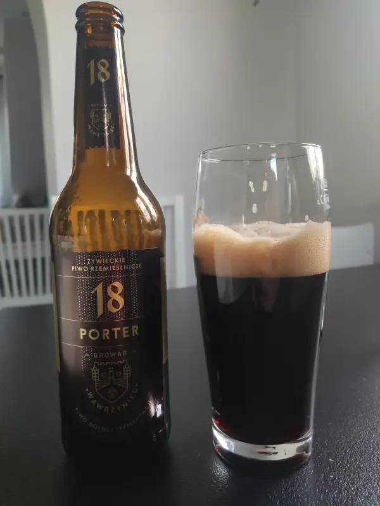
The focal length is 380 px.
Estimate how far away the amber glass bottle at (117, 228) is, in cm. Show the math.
Edges: (97, 2), (115, 453)
Real span ≈ 27.3 cm
Span in the image = sqrt((115 - 97)^2 + (453 - 2)^2) = 451 px
Depth = focal length * real span / span in the image = 380 * 27.3 / 451 = 23.0 cm
